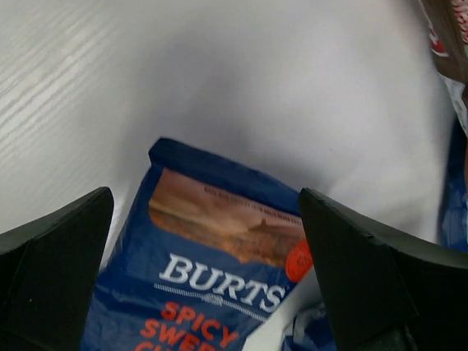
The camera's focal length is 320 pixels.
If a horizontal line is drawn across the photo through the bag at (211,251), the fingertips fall above it.
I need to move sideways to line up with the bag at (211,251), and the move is 0.2 cm right.
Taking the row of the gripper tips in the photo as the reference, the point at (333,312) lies below it.
